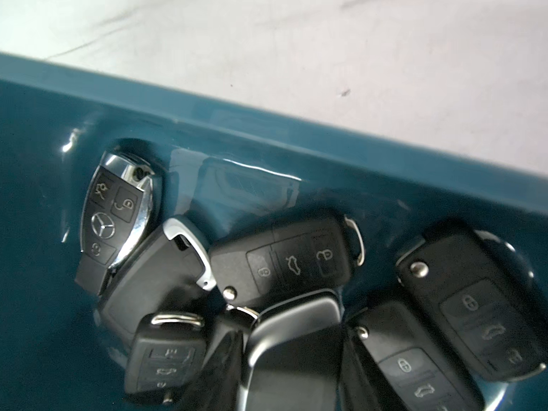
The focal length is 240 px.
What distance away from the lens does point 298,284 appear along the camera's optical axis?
0.336 feet

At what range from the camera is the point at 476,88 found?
0.087 meters

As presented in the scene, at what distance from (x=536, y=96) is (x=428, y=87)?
0.038 metres

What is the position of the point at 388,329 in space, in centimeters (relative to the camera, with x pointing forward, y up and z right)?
(9.6, -4.8, 4.8)

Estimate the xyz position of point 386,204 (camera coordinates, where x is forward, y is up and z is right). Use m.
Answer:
(0.102, 0.000, 0.050)

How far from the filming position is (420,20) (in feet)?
0.292

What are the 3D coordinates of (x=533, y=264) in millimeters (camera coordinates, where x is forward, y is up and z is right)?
(90, -23, 107)

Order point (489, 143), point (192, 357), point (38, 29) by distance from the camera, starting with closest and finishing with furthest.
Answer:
point (489, 143)
point (192, 357)
point (38, 29)

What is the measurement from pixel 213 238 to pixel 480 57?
0.136 meters

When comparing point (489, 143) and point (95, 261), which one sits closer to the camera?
point (489, 143)

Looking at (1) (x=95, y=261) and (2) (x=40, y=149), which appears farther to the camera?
(1) (x=95, y=261)

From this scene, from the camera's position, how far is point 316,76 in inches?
4.02

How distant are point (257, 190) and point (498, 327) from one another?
0.361 ft

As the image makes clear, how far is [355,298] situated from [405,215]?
44mm

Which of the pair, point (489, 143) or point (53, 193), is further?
point (53, 193)

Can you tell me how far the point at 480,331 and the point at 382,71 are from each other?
0.103 meters

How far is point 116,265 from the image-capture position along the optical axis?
5.07 inches

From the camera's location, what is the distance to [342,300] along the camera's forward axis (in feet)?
0.376

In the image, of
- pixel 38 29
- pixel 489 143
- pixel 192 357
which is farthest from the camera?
pixel 38 29

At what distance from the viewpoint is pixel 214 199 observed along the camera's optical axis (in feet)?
0.405

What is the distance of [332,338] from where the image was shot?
84mm

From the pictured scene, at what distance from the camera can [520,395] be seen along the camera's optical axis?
0.320 ft

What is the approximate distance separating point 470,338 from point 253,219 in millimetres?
102
